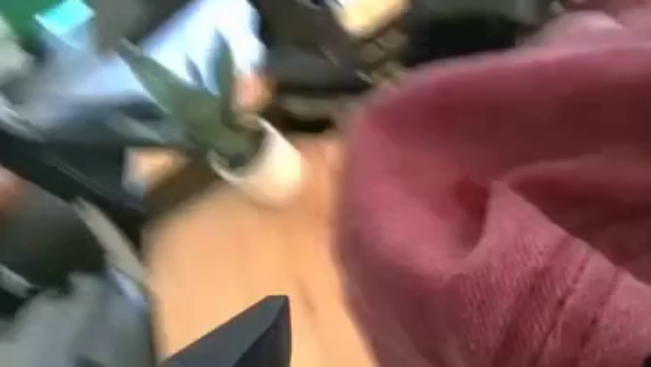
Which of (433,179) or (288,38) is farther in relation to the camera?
(288,38)

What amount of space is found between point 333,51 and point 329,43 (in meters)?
0.015

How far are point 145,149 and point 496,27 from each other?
659mm

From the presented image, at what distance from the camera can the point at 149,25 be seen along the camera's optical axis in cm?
116.5

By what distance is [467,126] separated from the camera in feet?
0.375

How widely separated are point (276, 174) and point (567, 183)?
69.8 cm

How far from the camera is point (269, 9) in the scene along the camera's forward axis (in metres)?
0.741

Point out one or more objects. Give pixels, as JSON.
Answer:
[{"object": "fabric", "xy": [605, 235]}]

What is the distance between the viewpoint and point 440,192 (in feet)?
0.365

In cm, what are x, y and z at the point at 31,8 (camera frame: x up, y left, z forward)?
(104.2, 174.6, 371.0)

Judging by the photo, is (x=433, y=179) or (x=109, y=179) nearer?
(x=433, y=179)

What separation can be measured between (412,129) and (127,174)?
94.5cm

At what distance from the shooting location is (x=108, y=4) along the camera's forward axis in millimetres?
1245

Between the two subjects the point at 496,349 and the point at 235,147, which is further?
the point at 235,147

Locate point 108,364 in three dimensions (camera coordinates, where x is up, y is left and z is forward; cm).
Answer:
(-67.6, 80.4, 220.9)

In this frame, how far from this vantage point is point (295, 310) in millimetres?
719

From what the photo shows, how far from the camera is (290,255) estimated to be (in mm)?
771

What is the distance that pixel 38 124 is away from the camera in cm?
78.5
